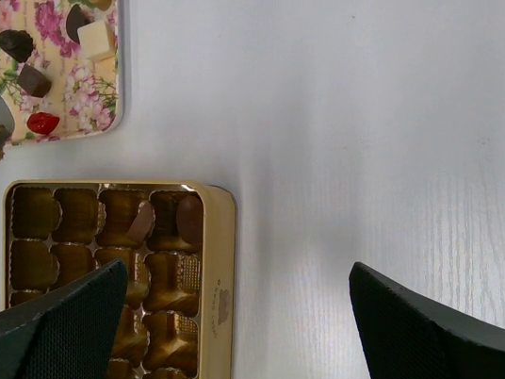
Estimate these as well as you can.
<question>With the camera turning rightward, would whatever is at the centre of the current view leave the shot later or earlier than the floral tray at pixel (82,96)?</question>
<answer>Later</answer>
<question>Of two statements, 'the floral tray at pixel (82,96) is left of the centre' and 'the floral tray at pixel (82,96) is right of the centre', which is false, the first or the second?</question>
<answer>The second</answer>
